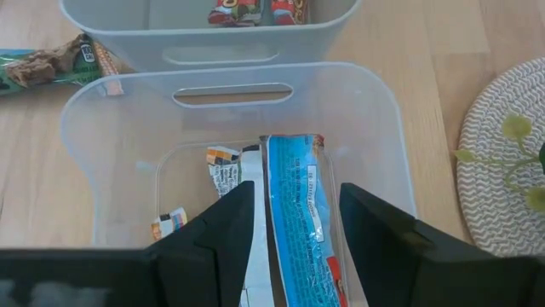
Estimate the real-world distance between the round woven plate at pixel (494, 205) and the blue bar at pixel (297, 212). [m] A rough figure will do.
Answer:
~0.13 m
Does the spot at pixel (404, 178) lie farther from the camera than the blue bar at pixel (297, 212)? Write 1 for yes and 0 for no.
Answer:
1
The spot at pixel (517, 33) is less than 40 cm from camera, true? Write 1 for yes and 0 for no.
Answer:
1
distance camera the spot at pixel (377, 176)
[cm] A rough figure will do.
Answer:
The depth is 19 cm.
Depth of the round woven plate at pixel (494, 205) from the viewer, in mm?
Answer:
Roughly 176 mm.
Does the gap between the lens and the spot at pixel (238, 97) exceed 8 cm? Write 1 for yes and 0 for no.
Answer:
1
